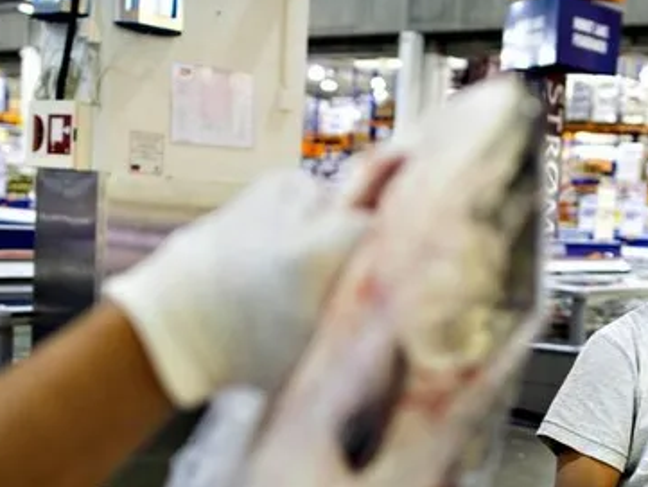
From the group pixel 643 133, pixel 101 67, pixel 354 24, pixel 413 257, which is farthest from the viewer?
pixel 354 24

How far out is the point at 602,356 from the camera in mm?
1725

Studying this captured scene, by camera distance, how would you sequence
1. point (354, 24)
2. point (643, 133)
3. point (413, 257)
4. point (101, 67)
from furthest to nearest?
point (354, 24) → point (643, 133) → point (101, 67) → point (413, 257)

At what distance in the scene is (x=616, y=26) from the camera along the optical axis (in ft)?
17.7

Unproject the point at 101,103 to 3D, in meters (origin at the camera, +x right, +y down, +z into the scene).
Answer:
(-0.72, -0.46, 3.31)

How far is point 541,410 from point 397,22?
9.67 meters

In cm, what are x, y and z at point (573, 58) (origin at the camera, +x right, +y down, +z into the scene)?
(137, -102, 515)

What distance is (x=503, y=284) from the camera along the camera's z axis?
2.06 ft

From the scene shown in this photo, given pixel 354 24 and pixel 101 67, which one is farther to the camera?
pixel 354 24

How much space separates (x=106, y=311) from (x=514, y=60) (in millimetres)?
5172

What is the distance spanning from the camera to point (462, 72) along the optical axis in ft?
41.2

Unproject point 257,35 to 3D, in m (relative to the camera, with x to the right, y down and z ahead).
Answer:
(-0.24, -0.78, 3.66)

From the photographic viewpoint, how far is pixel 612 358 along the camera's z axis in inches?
67.3

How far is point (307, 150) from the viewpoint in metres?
15.5

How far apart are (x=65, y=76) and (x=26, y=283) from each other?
9.06 feet

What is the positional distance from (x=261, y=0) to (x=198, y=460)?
3.05 m

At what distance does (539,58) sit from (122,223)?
2.79 meters

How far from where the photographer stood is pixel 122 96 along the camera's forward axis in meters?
3.33

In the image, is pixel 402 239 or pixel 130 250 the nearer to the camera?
pixel 402 239

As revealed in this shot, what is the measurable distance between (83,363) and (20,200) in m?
14.0

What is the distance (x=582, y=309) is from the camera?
650 centimetres

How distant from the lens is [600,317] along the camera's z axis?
740 centimetres

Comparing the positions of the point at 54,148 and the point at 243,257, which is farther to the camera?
the point at 54,148
